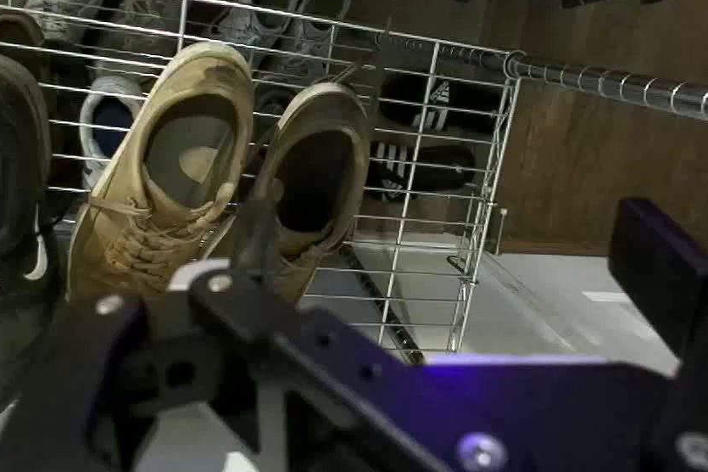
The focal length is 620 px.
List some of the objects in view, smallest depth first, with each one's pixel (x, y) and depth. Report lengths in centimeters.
1. brown shoe: [317, 154], 52.7 cm
2. brown shoe: [178, 166], 53.3 cm
3. white sneaker: [114, 101], 89.3 cm
4. black nike sneaker: [473, 107], 115.8 cm

